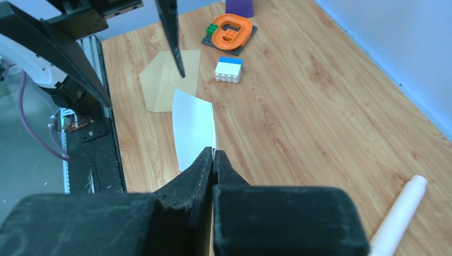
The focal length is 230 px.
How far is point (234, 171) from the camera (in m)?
0.102
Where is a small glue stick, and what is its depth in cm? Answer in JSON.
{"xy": [386, 238], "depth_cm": 39.5}
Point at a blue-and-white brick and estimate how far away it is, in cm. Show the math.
Position in the image: (228, 70)
Endpoints: (215, 68), (240, 71)
Span in the image = √((240 - 215)² + (71 - 68)²) = 25 px
True span ≈ 6.7 cm
Depth = focal length × true span / span in the image = 230 × 6.7 / 25 = 61.6 cm
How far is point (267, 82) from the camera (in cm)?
61.5
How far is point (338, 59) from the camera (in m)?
0.630
